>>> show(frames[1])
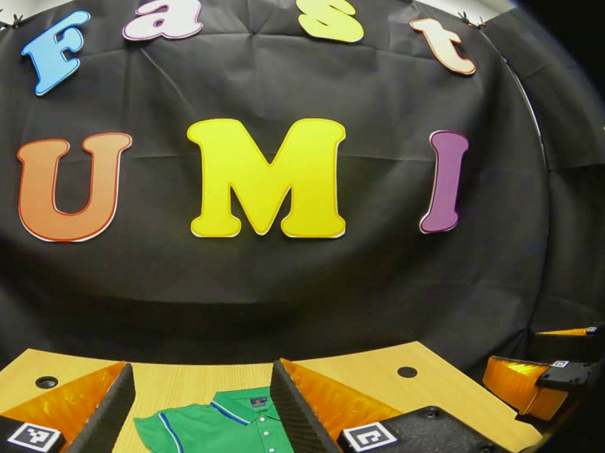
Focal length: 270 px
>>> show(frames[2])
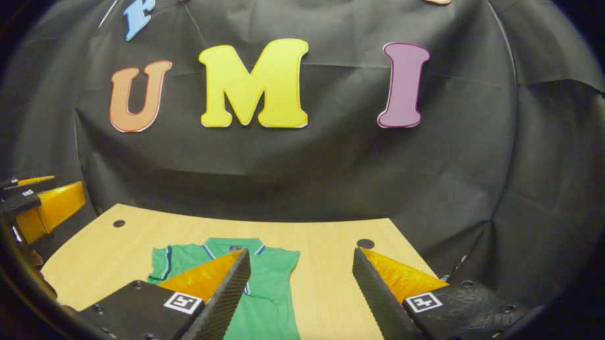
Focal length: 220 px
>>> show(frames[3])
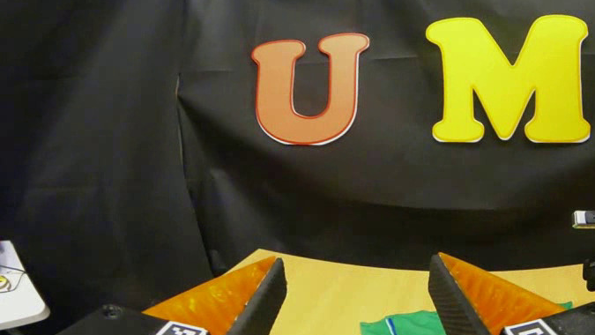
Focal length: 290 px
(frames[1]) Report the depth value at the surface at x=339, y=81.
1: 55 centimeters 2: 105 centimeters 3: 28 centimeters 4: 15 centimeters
1: 55 centimeters
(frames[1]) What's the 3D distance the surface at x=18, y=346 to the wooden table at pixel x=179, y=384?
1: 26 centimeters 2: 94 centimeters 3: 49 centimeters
3: 49 centimeters
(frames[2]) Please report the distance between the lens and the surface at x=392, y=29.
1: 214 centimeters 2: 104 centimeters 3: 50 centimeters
3: 50 centimeters
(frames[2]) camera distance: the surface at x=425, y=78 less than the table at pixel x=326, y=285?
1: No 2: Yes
1: No
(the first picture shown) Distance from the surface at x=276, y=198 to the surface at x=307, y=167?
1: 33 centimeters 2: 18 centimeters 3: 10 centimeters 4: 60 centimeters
3: 10 centimeters
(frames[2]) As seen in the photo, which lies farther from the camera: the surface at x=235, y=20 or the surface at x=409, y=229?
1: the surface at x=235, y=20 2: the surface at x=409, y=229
2: the surface at x=409, y=229
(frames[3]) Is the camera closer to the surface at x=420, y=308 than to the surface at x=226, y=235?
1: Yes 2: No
1: Yes
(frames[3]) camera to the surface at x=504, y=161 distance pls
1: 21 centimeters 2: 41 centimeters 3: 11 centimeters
2: 41 centimeters
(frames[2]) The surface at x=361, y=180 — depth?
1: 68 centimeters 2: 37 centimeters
1: 68 centimeters
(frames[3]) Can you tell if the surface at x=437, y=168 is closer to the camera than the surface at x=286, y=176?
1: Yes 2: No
1: Yes
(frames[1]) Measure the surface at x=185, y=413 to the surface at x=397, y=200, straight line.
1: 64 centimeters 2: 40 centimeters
1: 64 centimeters
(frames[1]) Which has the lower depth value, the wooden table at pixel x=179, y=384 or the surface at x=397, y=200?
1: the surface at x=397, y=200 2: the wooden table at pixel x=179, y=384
2: the wooden table at pixel x=179, y=384
